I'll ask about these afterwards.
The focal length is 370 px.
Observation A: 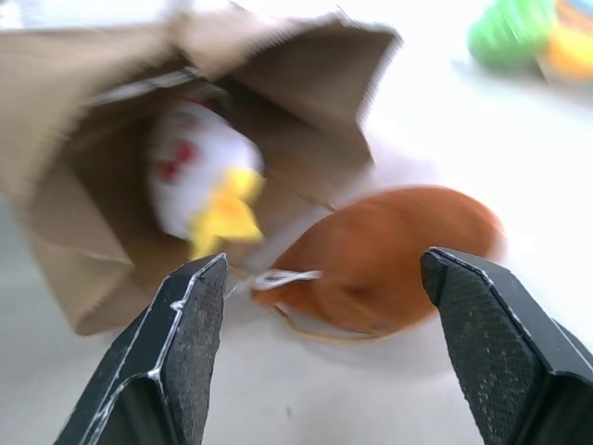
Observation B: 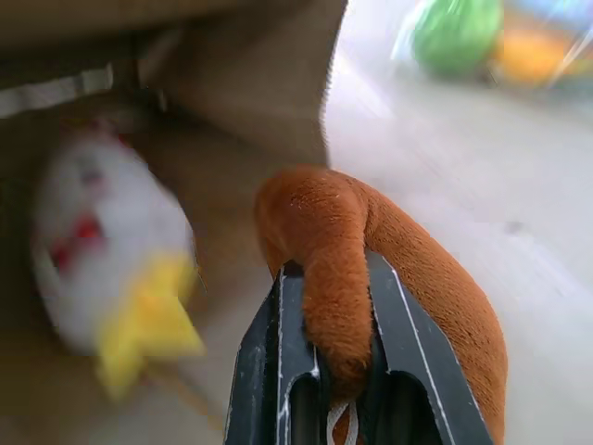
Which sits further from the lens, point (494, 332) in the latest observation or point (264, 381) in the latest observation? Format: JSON {"value": "point (494, 332) in the latest observation"}
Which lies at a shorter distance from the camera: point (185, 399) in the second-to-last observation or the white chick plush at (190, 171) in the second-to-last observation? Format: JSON {"value": "point (185, 399) in the second-to-last observation"}
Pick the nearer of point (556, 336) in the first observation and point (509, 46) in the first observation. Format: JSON {"value": "point (556, 336) in the first observation"}
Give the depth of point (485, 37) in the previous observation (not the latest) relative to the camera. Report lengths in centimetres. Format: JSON {"value_cm": 36}
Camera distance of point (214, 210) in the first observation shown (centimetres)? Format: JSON {"value_cm": 16}
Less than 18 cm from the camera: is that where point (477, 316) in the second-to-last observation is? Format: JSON {"value": true}
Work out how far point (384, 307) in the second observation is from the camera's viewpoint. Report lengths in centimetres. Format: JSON {"value_cm": 7}
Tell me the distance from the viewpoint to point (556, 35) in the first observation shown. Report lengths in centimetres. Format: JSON {"value_cm": 34}
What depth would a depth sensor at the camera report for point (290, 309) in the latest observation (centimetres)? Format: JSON {"value_cm": 7}
